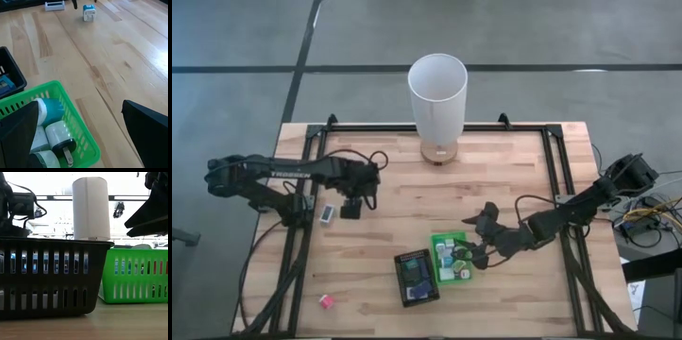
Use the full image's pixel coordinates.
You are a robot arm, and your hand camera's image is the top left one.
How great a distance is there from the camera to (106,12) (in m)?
0.468

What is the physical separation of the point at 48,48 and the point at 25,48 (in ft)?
0.176

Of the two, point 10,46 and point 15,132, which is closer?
point 15,132

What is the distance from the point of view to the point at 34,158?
0.463 ft

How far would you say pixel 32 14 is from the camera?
0.463 m

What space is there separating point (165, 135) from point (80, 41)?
321 millimetres

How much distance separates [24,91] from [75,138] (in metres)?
0.087

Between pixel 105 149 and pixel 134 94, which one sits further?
pixel 134 94

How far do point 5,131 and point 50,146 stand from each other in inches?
5.10

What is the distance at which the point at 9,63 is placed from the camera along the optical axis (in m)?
0.259

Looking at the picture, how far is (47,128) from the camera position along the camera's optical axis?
187 mm

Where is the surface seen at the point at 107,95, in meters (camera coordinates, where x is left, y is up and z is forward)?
(-0.038, -0.018, 0.263)

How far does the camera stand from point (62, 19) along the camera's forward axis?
1.434 ft

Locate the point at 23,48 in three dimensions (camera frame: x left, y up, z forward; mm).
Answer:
(142, 82, 342)

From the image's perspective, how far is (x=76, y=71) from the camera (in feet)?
0.979

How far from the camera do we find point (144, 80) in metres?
0.287

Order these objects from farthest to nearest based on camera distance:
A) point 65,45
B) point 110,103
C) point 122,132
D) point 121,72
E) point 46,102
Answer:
point 65,45, point 121,72, point 110,103, point 122,132, point 46,102
